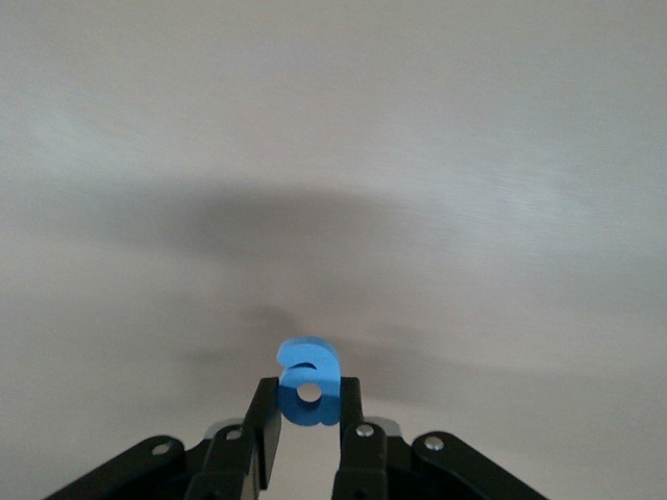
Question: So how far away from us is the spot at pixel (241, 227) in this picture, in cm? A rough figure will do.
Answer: 20 cm.

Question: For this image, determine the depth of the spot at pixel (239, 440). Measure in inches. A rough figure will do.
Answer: 4 in.

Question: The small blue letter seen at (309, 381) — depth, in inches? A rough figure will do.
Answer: 5 in.

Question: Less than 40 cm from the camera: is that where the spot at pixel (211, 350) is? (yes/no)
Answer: Yes.

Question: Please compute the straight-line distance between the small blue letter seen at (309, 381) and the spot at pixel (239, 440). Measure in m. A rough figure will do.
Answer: 0.03 m.

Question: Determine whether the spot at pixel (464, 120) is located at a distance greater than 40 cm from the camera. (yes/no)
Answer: No.

